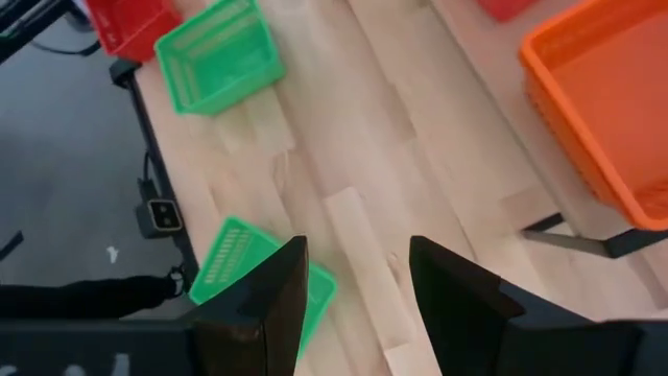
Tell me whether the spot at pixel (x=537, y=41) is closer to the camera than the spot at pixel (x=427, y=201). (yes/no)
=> yes
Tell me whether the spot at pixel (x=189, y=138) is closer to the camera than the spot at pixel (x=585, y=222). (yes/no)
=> no
